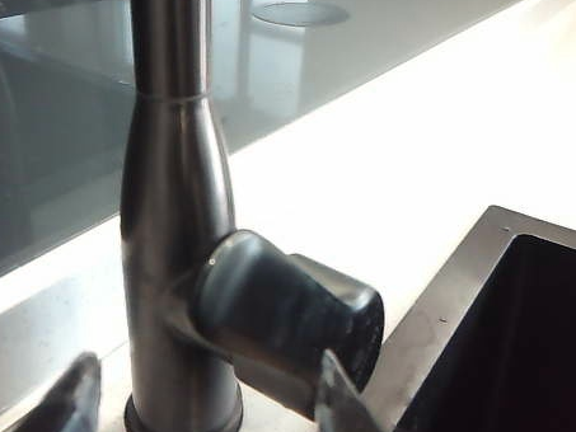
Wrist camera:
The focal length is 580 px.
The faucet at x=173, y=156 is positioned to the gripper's left.
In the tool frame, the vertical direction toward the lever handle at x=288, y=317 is down.
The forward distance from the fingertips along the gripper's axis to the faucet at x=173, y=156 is 90 mm.
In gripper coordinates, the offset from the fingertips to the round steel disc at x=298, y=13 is 28 mm to the right, 30 mm down and 316 mm forward.
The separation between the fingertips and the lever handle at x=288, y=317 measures 69 mm.
